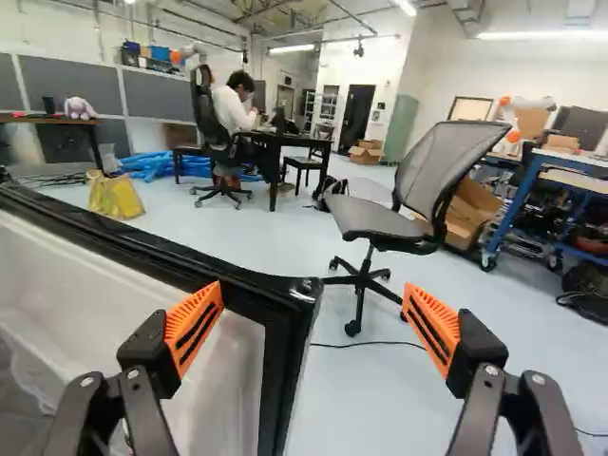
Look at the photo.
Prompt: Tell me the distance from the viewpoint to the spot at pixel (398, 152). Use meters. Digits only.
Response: 6.6

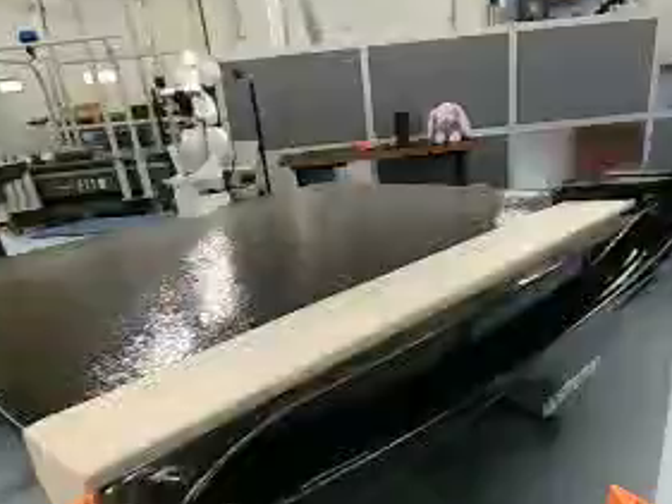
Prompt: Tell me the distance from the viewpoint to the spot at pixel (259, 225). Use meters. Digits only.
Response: 0.5

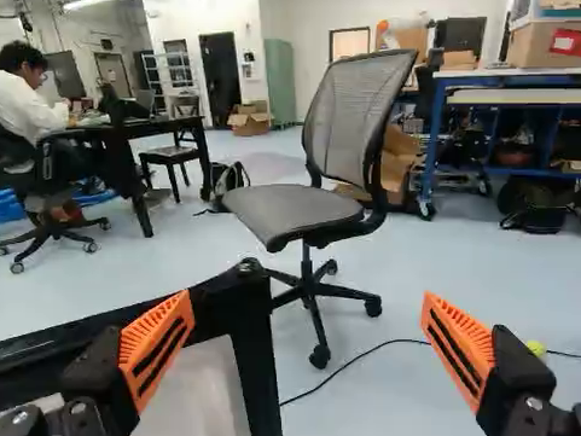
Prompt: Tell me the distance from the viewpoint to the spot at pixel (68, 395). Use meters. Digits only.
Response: 0.1

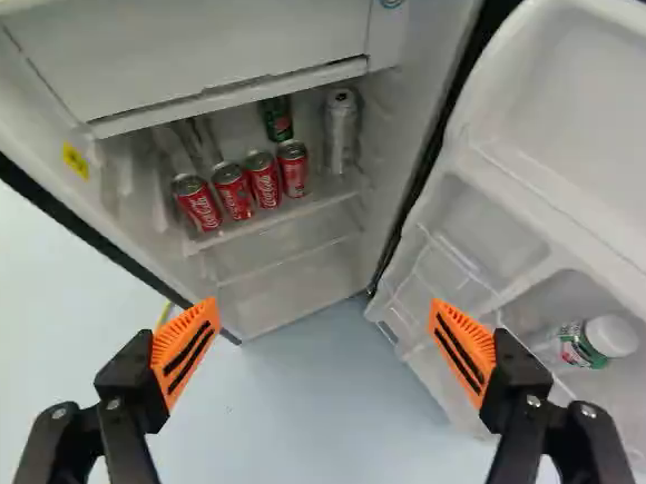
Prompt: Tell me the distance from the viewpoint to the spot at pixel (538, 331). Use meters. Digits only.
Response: 0.3

